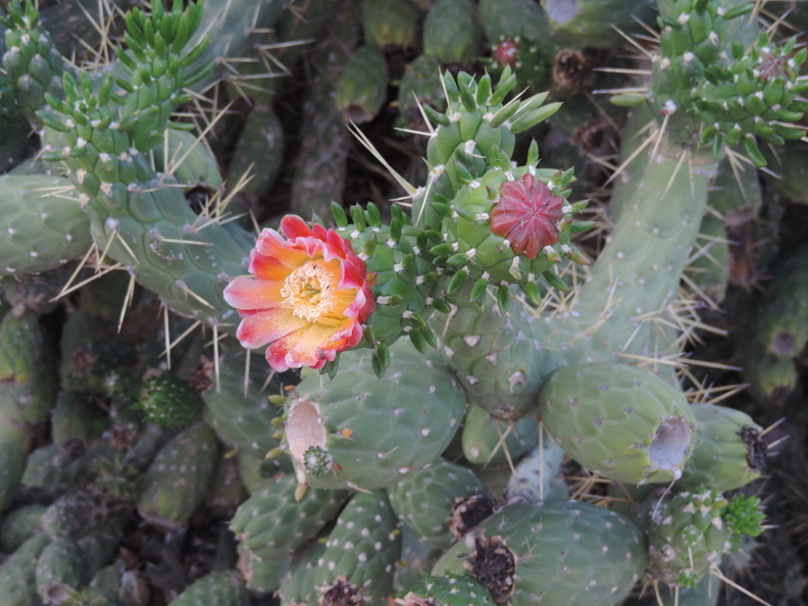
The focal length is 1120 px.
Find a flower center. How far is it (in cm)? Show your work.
Position in the image: (308, 292)
Edges: (308, 263), (308, 320)
Apparent span = 320 − 263 = 57 px
Real span ≈ 2.1 cm
Depth = focal length × real span ÷ apparent span = 1120 × 2.1 ÷ 57 = 41.3 cm
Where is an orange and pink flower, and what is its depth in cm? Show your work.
Position in the image: (302, 295)
Edges: (286, 368), (316, 225)
Apparent span = √((316 − 286)² + (368 − 225)²) = 146 px
Real span ≈ 5.4 cm
Depth = focal length × real span ÷ apparent span = 1120 × 5.4 ÷ 146 = 41.4 cm
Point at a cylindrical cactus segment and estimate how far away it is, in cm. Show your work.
Position in the image: (551, 554)
Edges: (439, 560), (645, 554)
Apparent span = √((645 − 439)² + (560 − 554)²) = 206 px
Real span ≈ 9.6 cm
Depth = focal length × real span ÷ apparent span = 1120 × 9.6 ÷ 206 = 52.2 cm
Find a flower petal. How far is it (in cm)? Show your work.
Position in the image: (267, 326)
Edges: (236, 336), (304, 319)
Apparent span = √((304 − 236)² + (336 − 319)²) = 70 px
Real span ≈ 2.6 cm
Depth = focal length × real span ÷ apparent span = 1120 × 2.6 ÷ 70 = 41.6 cm
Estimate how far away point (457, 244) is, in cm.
44.1
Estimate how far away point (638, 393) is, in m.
0.493
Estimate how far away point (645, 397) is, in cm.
49.1
